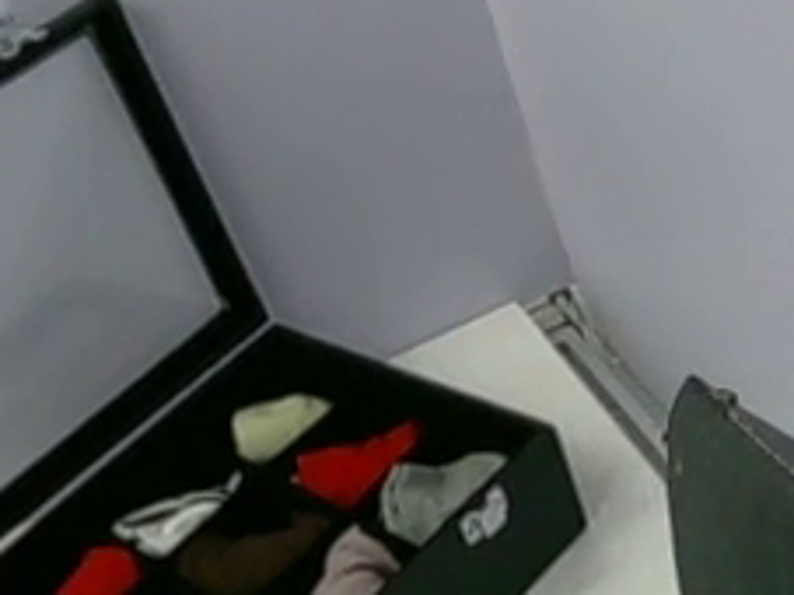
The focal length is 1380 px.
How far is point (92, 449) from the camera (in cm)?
84.8
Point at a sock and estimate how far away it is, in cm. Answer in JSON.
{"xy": [341, 470], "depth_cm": 79.8}
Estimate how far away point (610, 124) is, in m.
0.739
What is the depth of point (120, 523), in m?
0.827
